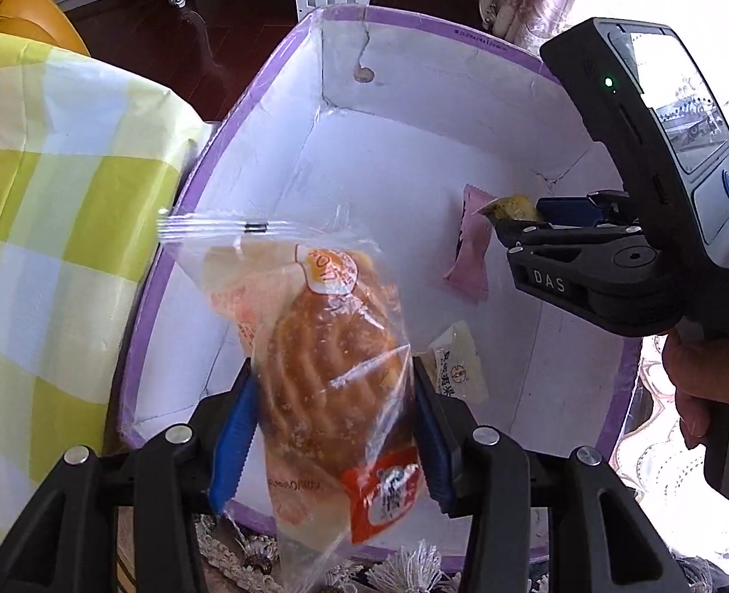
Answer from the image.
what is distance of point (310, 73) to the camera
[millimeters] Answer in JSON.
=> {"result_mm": 233}
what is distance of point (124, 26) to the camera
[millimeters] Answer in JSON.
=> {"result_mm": 898}
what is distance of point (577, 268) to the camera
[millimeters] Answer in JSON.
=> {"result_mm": 110}
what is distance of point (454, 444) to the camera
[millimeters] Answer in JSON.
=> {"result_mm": 77}
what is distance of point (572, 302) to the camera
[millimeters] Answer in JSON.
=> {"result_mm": 117}
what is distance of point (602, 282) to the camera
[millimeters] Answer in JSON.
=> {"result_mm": 96}
